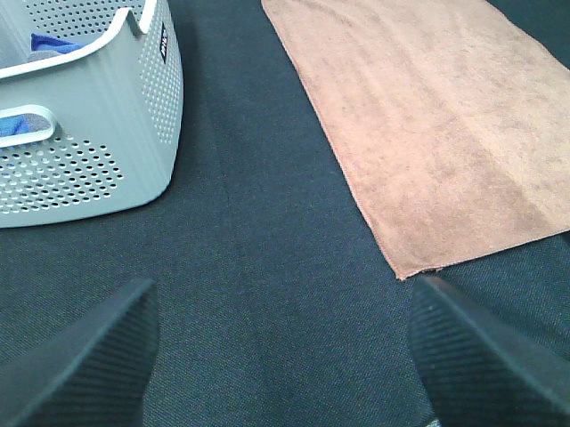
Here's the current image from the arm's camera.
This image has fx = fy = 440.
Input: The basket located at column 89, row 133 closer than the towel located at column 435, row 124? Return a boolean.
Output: True
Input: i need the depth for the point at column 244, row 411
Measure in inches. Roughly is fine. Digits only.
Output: 13
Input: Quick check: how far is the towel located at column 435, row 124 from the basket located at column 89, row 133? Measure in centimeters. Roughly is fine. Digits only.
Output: 37
